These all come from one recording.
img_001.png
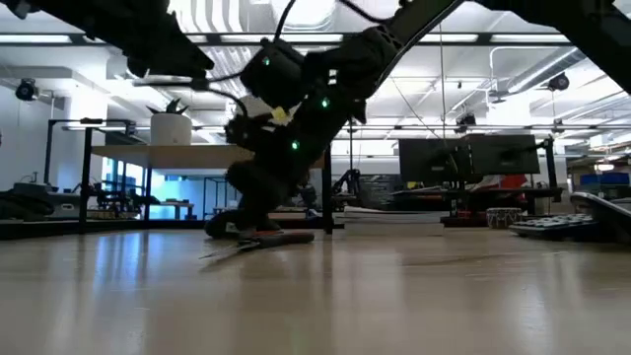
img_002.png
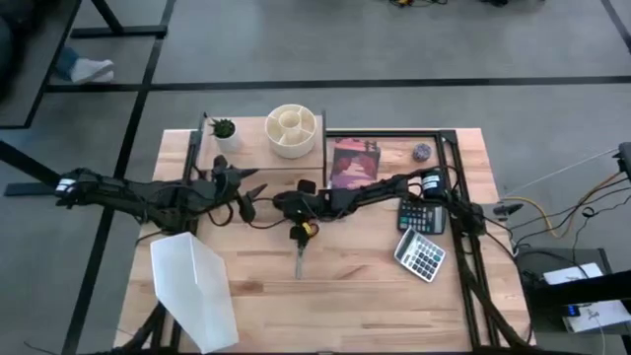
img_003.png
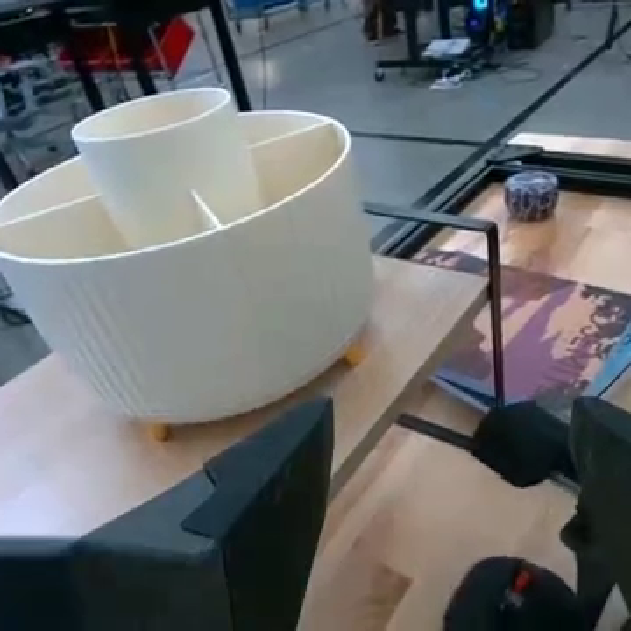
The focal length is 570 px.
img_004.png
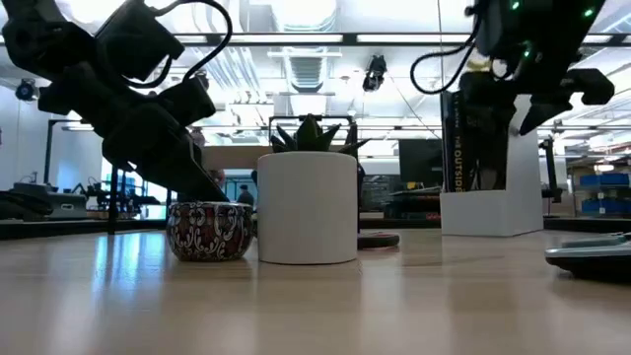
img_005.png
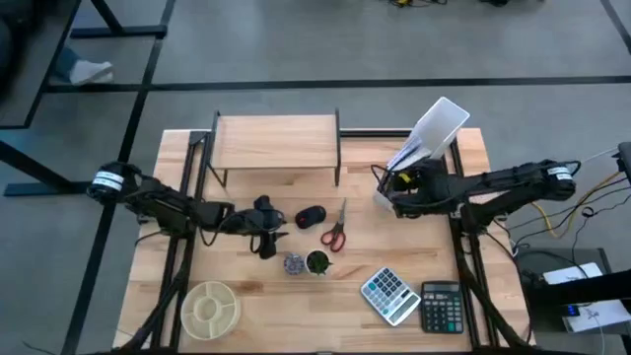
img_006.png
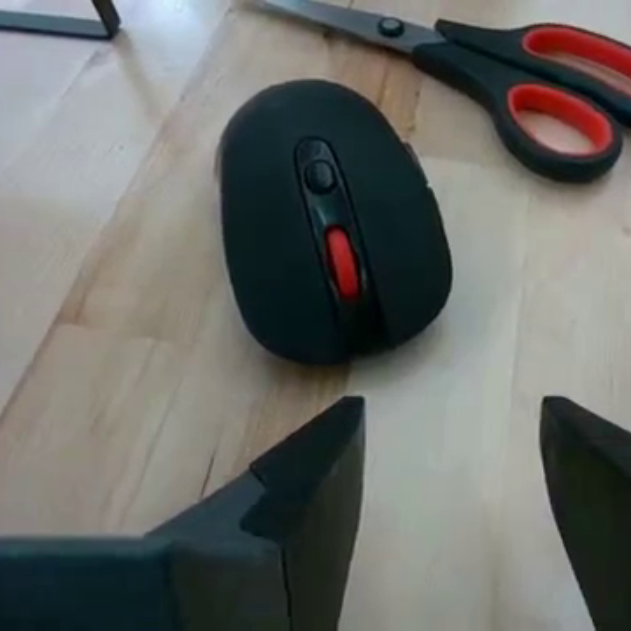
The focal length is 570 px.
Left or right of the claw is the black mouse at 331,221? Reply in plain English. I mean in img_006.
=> The side of the gripper that the black mouse at 331,221 is on is the left.
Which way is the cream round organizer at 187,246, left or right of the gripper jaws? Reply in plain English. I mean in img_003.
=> To line up with the cream round organizer at 187,246, the gripper must shift left.
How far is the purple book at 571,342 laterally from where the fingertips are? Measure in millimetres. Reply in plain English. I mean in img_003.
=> Centering the tool tip on the purple book at 571,342 calls for a sideways translation of 119 millimeters right.
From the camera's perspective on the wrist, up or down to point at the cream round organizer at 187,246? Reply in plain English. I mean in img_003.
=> In the camera picture, the vertical way to aim at the cream round organizer at 187,246 is up.
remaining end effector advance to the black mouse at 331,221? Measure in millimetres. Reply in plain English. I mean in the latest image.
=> Ignoring sideways offset, the black mouse at 331,221 is ahead of the fingertips along the gripper's pointing direction by 52 millimeters.
